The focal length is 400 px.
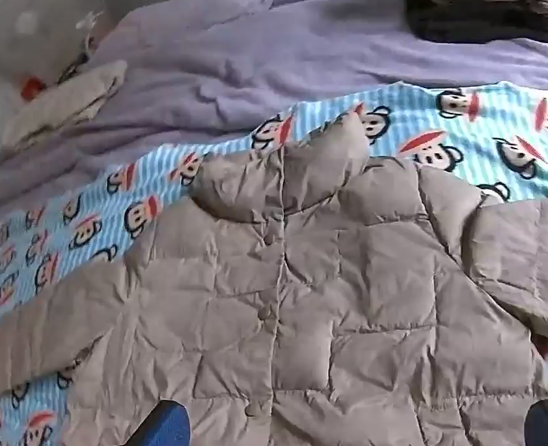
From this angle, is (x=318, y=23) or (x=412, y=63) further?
(x=318, y=23)

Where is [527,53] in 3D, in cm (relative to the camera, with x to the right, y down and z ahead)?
(37.0, -28.4, 49.3)

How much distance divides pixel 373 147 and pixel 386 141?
18mm

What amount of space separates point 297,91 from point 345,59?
0.110 metres

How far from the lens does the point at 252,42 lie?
0.869 metres

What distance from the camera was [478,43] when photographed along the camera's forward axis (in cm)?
56.7

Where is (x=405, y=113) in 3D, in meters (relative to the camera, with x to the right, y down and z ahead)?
(0.159, -0.143, 0.475)

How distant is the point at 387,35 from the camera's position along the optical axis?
67.3 centimetres

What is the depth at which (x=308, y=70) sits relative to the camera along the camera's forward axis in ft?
2.298

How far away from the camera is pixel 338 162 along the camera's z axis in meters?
0.440

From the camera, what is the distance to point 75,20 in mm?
1744

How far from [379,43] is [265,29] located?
340mm

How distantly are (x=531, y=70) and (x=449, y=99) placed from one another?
0.508ft

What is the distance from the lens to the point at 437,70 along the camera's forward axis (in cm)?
53.6

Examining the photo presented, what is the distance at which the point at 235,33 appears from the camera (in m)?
0.950

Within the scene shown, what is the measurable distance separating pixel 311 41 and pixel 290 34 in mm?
84

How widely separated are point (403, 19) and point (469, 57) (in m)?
0.210

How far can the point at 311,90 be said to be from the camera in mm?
655

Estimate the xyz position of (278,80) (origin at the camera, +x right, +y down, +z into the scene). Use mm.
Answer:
(0, -266, 718)
